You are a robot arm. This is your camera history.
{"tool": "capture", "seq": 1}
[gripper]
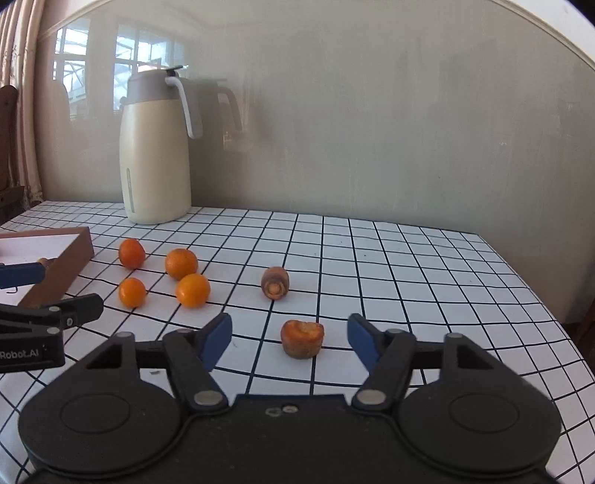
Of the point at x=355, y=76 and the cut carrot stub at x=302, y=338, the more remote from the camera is the point at x=355, y=76.
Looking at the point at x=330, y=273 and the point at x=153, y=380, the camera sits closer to the point at x=153, y=380.
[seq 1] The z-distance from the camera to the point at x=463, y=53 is 359 millimeters.
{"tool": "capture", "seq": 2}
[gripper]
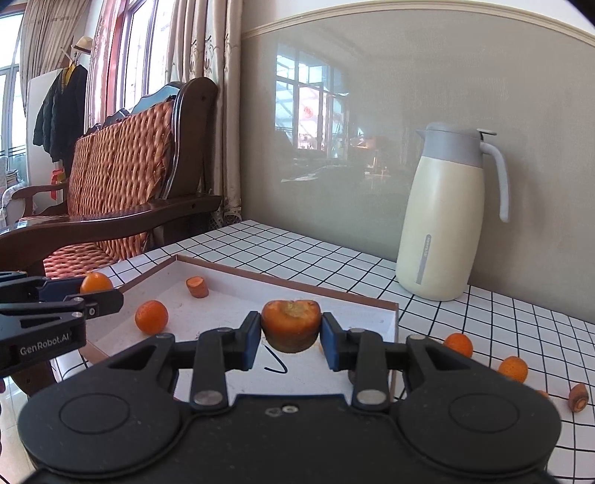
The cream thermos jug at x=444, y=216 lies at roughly 358 millimeters from the camera.
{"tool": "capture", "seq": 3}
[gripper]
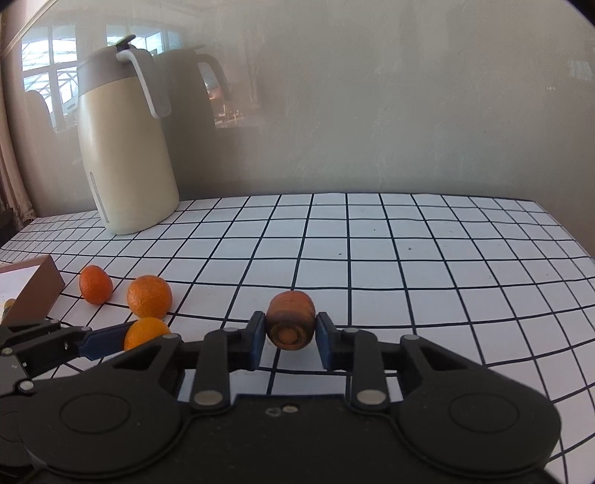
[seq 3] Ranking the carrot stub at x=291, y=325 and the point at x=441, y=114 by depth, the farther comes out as the point at x=441, y=114.
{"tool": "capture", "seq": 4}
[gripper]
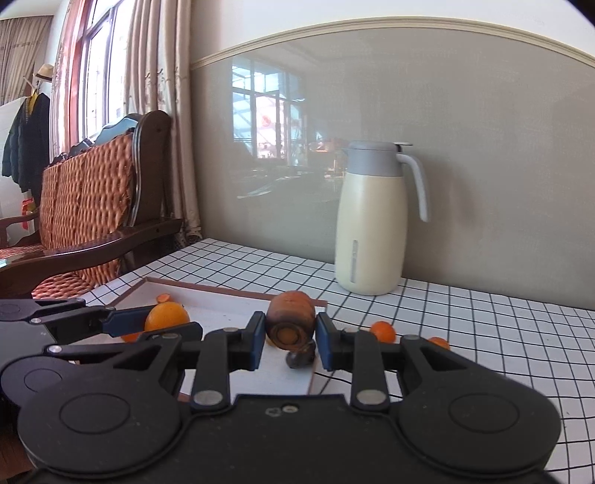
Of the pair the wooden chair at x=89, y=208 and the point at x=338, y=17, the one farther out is the wooden chair at x=89, y=208.
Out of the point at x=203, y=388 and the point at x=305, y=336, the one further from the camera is the point at x=305, y=336.
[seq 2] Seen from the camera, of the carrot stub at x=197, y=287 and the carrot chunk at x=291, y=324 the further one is the carrot stub.
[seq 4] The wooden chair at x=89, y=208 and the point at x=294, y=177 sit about 798 millimeters from each other.
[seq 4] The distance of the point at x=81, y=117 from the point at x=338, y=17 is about 2005 millimeters.
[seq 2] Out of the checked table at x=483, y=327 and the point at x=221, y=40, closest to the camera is the checked table at x=483, y=327.
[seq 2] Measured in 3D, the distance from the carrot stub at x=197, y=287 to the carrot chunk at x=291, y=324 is 284 millimeters.
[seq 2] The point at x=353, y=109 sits 535 millimeters from the camera.
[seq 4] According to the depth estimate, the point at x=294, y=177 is 664 millimeters from the camera.
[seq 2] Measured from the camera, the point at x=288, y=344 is 130 millimeters away.
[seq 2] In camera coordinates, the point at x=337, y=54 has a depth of 507 millimeters.
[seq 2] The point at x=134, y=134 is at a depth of 779 millimeters.
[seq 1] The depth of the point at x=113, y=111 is 500 millimeters.
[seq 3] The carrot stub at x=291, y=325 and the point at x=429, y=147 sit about 361 millimeters from each other.
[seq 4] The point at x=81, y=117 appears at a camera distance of 1462 millimeters.
